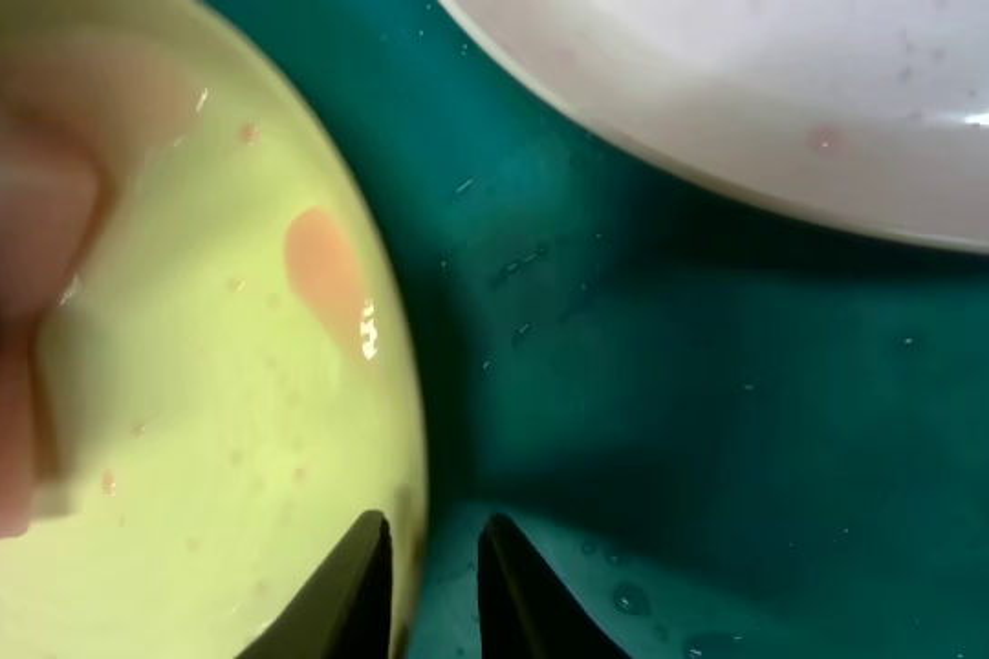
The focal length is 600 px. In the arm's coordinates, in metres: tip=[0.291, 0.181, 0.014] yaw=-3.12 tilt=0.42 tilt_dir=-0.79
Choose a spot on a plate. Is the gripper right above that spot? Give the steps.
Plate: pixel (237, 414)
Going straight down, the gripper lands at: (459, 502)
Gap right in the picture ≈ -0.045 m
Gap up in the picture ≈ 0.014 m
Picture right, in the arm's axes = (cos(yaw), sin(yaw)) = (cos(-3.12), sin(-3.12)) = (-1.000, -0.022)
Picture up, in the arm's axes = (-sin(yaw), cos(yaw)) = (0.022, -1.000)
Move = gap right * picture right + gap up * picture up = -0.045 * (-1.000, -0.022) + 0.014 * (0.022, -1.000) = (0.045, -0.013) m
Target = tip + move = (0.291, 0.181) + (0.045, -0.013) = (0.336, 0.168) m
Distance to move = sqrt(0.045^2 + (-0.013)^2) = 0.047 m
Lined up (within 0.02 m)? 0.047 >= 0.02, so no
